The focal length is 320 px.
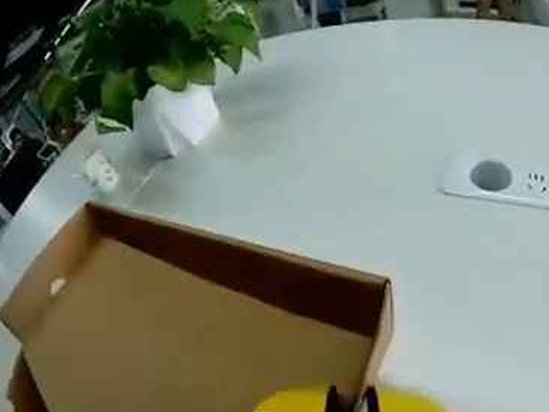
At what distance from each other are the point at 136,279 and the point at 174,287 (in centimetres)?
4.4

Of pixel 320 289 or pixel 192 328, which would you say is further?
pixel 192 328

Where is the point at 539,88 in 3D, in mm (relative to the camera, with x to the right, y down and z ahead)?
(348, -179, 305)

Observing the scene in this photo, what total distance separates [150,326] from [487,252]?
0.802 ft

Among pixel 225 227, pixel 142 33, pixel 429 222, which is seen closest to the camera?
pixel 429 222

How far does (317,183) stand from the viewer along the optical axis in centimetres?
32.8

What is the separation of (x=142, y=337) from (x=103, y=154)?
47.9cm

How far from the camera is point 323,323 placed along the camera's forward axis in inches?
5.65

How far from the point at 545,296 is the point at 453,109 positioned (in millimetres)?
259

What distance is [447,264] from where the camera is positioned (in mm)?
206

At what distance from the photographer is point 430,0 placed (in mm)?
2139

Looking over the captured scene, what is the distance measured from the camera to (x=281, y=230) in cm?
30.2

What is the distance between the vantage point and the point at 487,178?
242 millimetres

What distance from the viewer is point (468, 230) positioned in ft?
0.714

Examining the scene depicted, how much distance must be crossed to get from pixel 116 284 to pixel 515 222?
12.71 inches

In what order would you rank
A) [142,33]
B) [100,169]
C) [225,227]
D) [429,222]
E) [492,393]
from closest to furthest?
[492,393] < [429,222] < [225,227] < [142,33] < [100,169]

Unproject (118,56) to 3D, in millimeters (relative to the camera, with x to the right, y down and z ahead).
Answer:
(-224, -203, 366)

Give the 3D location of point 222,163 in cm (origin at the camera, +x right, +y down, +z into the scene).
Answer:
(-7.3, -5.9, 43.8)

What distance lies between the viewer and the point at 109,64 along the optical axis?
0.364 metres

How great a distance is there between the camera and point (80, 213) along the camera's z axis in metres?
0.267

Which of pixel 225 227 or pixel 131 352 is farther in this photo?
pixel 225 227

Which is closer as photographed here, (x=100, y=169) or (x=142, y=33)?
(x=142, y=33)

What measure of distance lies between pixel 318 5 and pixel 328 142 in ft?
12.655
